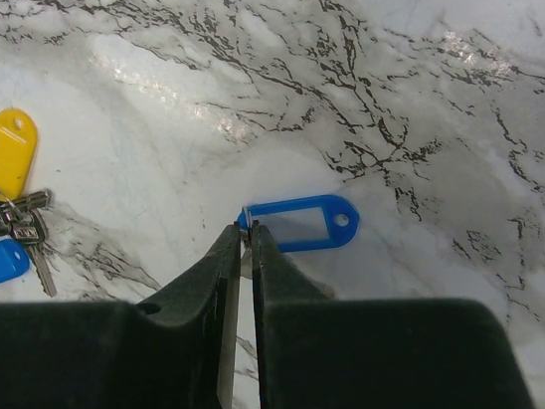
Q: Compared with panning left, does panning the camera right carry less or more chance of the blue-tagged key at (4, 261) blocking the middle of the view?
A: less
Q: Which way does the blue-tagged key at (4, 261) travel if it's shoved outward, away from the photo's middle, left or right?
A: left
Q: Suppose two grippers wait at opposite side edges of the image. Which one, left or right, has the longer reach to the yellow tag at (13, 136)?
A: right
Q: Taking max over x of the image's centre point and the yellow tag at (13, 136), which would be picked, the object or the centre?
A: the centre
